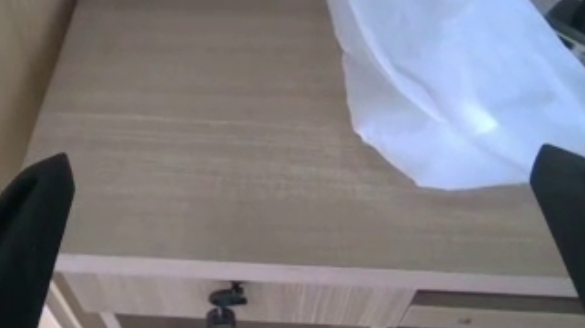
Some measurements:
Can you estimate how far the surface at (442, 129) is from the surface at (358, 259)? about 0.11 m
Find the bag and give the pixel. (446, 37)
